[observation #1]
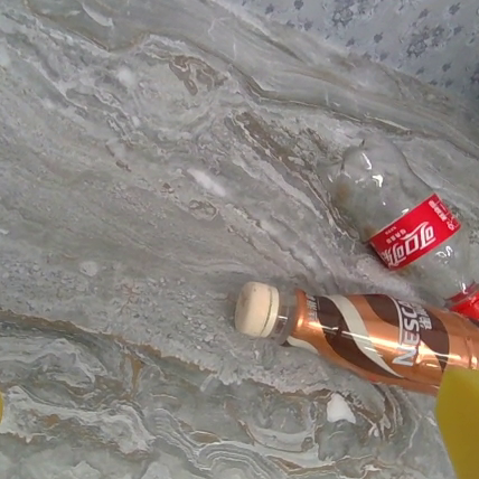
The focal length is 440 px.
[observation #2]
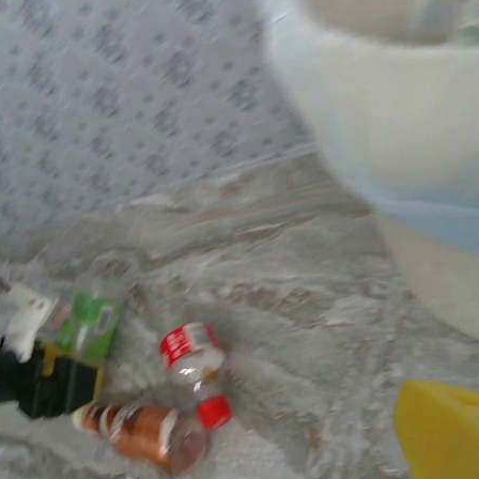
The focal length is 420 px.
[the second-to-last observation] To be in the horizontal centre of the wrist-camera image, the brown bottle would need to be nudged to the left.
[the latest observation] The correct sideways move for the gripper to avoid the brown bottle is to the right.
